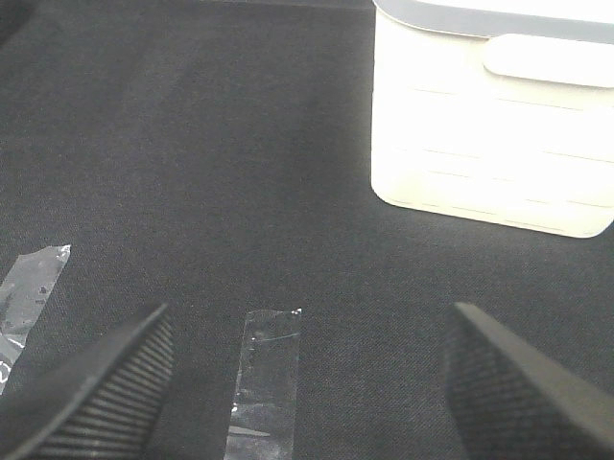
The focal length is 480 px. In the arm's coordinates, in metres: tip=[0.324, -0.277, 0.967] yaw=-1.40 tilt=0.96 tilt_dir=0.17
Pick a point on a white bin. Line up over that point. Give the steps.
White bin: at (494, 126)
Spot straight below the gripper: below the image
Error right in the image ≈ 0.137 m
Error up in the image ≈ 0.200 m
Image right, in the arm's axes = (cos(yaw), sin(yaw)) = (cos(-1.40), sin(-1.40)) = (0.170, -0.985)
Image up, in the arm's axes = (-sin(yaw), cos(yaw)) = (0.985, 0.170)
Move = error right × image right + error up × image up = 0.137 × (0.170, -0.985) + 0.200 × (0.985, 0.170) = (0.220, -0.101) m
New position = tip + move = (0.324, -0.277) + (0.220, -0.101) = (0.544, -0.378) m
Length of the move = √(0.220² + (-0.101)²) = 0.242 m
Already lined up (within 0.02 m)? 0.242 ≥ 0.02, so no
